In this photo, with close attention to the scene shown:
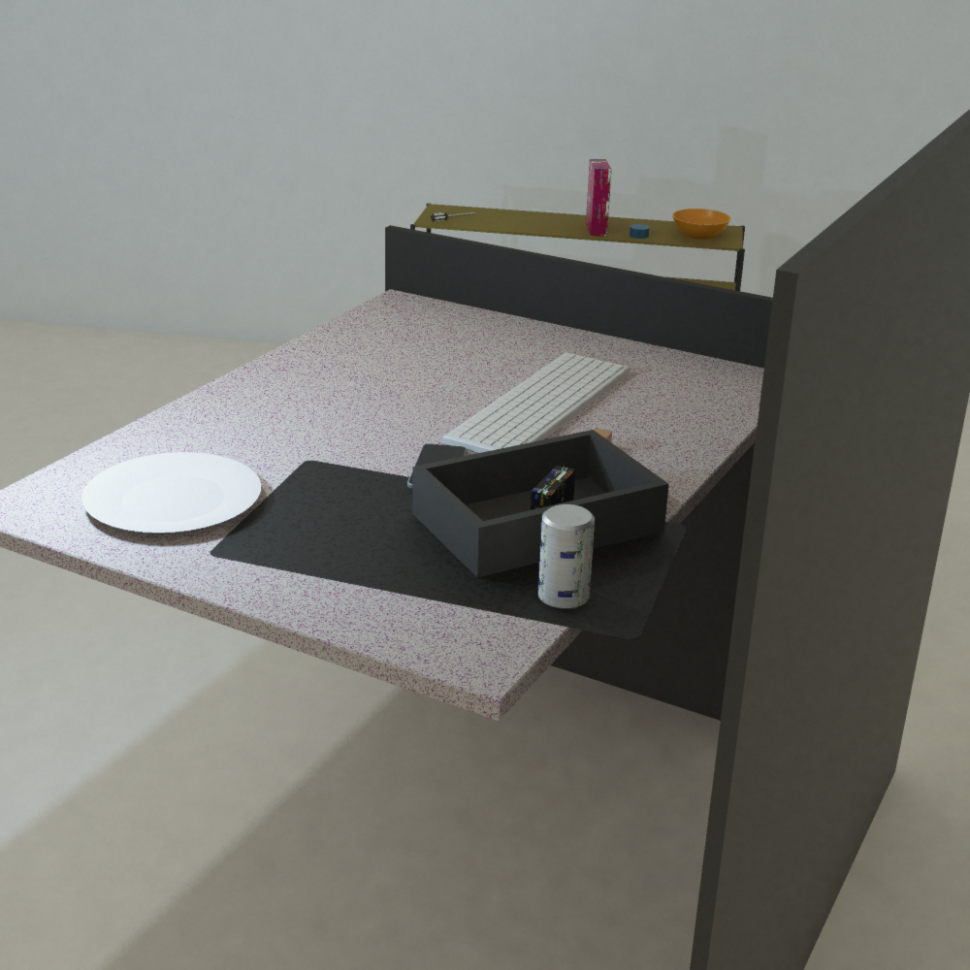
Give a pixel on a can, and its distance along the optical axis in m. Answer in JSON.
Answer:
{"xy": [565, 557], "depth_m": 1.764}

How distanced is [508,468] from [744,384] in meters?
0.625

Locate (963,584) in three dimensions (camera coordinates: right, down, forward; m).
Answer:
(1.168, 0.243, 3.441)

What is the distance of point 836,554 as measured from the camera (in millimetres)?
1707

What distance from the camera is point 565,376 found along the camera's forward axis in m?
2.458

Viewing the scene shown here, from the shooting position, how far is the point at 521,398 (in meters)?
2.369

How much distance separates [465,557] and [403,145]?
2.756 metres

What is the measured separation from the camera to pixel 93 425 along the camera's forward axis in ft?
13.562

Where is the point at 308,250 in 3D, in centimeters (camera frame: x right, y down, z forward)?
(-57.3, -76.3, 459.2)

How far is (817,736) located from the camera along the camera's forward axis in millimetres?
1894

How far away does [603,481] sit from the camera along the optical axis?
6.876ft

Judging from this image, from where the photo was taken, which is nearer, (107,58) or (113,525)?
(113,525)

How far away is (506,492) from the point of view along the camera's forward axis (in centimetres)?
207.5

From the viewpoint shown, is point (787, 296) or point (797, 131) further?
point (797, 131)

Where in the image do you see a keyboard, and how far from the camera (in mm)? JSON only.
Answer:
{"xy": [537, 404], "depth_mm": 2349}

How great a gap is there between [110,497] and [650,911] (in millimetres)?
1160

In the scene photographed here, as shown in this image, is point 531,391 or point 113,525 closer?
point 113,525

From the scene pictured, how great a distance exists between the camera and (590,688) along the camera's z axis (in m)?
3.010

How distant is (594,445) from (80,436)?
2.368 metres
